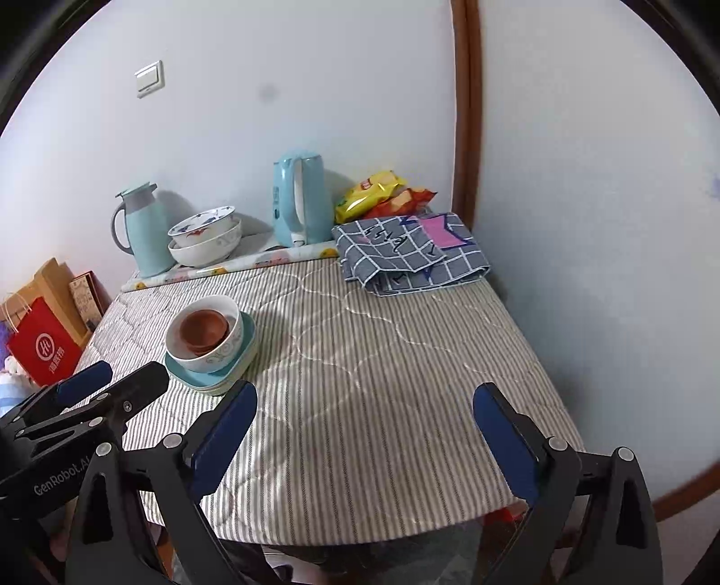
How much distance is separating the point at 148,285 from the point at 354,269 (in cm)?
52.2

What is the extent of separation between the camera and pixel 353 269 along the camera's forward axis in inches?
18.44

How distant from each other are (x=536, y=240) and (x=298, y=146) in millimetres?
585

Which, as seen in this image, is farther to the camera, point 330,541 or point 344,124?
point 344,124

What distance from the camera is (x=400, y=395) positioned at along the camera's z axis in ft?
1.079

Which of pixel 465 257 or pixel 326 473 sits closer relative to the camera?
pixel 326 473

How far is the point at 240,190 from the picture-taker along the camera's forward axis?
24.59 inches

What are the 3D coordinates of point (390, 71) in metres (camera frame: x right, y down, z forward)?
(0.060, -0.572, 0.491)

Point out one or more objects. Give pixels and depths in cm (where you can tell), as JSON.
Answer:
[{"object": "red paper bag", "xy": [43, 349]}, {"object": "white bowl", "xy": [212, 356], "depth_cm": 29.9}]

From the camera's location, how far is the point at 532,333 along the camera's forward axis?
53.7 cm

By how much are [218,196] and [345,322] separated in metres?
0.515

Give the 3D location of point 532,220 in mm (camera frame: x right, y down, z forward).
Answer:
(342, -176, 474)

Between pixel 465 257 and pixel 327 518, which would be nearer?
pixel 327 518

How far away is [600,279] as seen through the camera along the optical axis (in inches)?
12.66

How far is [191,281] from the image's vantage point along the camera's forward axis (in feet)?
1.787

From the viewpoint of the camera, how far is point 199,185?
587 millimetres

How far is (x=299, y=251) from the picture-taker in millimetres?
552

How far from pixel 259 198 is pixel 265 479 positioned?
25.35 inches
